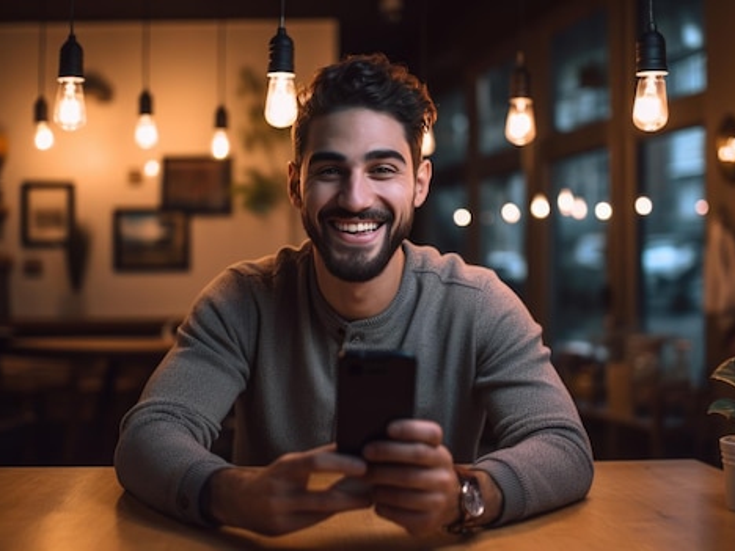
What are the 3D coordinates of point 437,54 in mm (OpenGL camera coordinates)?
(780, 2472, -11324)

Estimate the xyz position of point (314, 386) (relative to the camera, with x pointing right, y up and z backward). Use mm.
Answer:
(-104, -221, -2005)

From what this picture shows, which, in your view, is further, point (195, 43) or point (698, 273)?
point (195, 43)

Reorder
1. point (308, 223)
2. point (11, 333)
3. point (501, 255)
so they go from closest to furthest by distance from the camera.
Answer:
point (308, 223) < point (11, 333) < point (501, 255)

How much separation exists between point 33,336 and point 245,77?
9.25ft

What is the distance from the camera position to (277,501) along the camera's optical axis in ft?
4.70

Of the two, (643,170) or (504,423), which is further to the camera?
(643,170)

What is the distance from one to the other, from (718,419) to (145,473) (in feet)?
15.1

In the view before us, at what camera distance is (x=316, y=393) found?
2.00 metres

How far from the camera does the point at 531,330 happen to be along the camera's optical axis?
2028 millimetres

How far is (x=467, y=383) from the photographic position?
2036 mm

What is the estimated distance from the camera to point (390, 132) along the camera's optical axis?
1851 mm

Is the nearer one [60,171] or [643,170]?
[643,170]

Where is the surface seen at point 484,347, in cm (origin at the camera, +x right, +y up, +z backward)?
(23, -14, -202)

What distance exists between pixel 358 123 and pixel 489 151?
858 cm

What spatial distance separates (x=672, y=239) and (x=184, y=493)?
5.91 meters

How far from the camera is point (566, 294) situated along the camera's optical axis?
880 centimetres

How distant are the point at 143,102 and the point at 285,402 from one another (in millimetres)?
2970

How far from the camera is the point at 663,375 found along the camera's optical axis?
21.2 ft

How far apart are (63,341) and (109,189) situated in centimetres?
223

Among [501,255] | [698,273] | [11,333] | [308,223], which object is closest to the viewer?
[308,223]

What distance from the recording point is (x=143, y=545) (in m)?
1.45

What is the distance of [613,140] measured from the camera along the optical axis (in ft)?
24.7
